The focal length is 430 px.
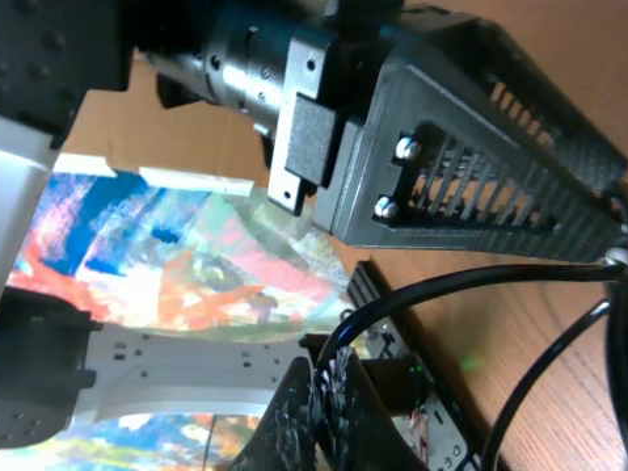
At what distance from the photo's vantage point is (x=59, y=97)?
0.537 ft

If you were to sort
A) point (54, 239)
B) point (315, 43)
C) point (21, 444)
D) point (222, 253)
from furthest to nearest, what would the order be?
point (222, 253) → point (54, 239) → point (21, 444) → point (315, 43)

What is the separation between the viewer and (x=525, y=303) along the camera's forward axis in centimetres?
38.0

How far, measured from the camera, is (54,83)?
0.16 meters

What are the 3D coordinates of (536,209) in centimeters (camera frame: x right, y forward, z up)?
(6.4, 12.2, 0.8)

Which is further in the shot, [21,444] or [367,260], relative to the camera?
[367,260]

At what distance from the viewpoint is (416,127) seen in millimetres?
114

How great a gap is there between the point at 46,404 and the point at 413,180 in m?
0.29

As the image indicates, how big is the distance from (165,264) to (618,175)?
94.4 centimetres

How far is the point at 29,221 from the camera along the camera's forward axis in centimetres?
20.6

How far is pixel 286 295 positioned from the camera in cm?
114.0

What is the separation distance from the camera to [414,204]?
132 mm

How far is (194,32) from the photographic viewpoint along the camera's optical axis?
0.547ft

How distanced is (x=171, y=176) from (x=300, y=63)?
79.8 cm

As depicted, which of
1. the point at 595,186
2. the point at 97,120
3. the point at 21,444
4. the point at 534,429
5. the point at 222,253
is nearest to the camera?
the point at 595,186

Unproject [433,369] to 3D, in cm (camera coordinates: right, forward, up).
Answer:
(13.1, 46.8, -14.7)

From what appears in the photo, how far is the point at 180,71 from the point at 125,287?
2.986ft

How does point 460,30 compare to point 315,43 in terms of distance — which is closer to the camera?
point 315,43

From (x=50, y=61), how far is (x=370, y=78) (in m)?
0.12

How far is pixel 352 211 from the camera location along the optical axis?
0.424 ft

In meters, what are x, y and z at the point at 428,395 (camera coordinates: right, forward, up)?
(0.121, 0.449, -0.169)

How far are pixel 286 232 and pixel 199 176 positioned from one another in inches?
9.96

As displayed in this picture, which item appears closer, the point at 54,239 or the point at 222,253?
the point at 54,239
